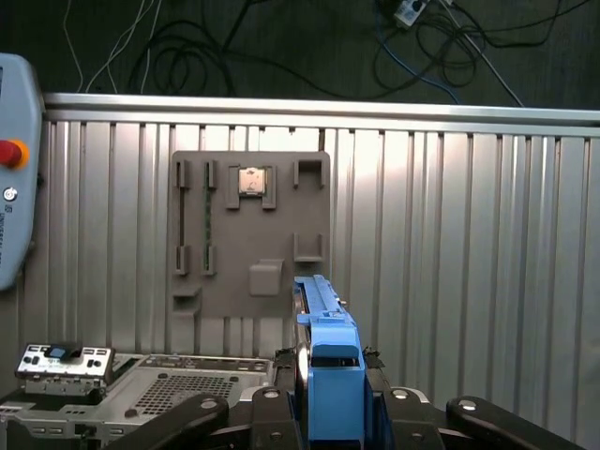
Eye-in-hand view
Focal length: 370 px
Find the depth of the point at (144, 54). Measure in cm. Leave out the unit. Answer: 131
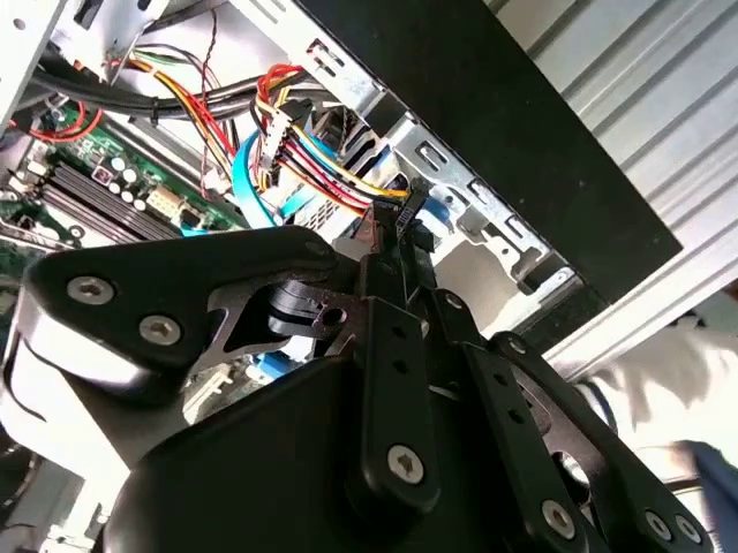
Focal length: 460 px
Find the depth of the point at (144, 453). Measure in cm. Leave out the unit. Answer: 6
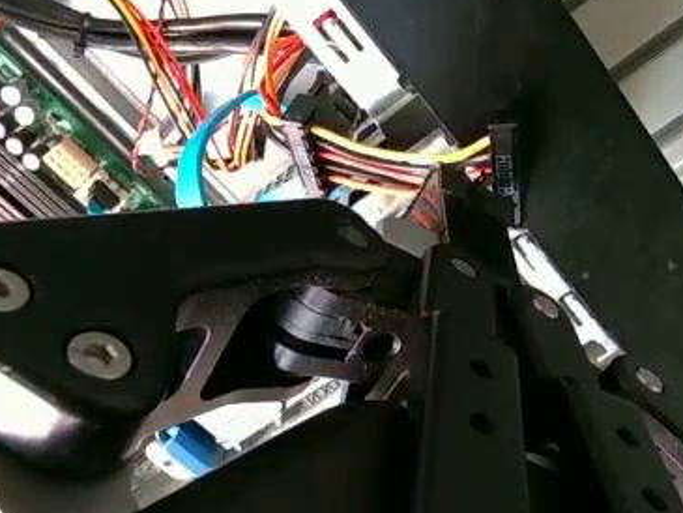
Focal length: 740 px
Find the depth of the point at (186, 322). Measure in cm. Leave out the unit. Answer: 9
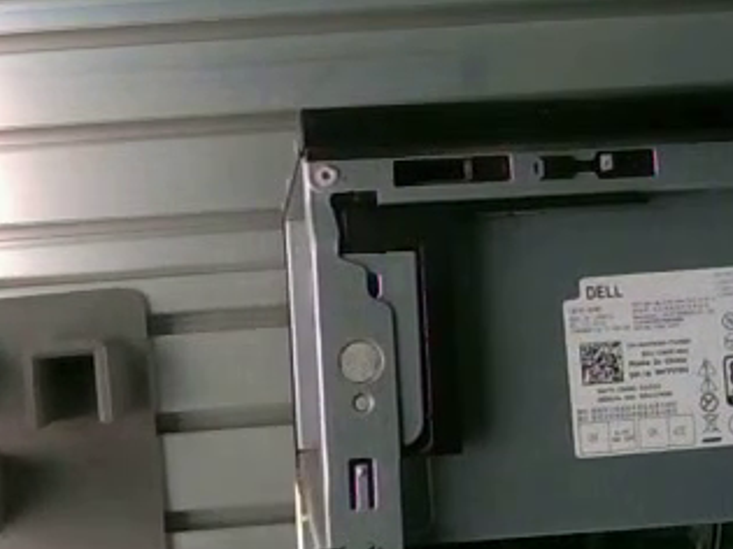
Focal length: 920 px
Find the depth of the point at (573, 17). Measure in cm. Leave out the unit. Answer: 39
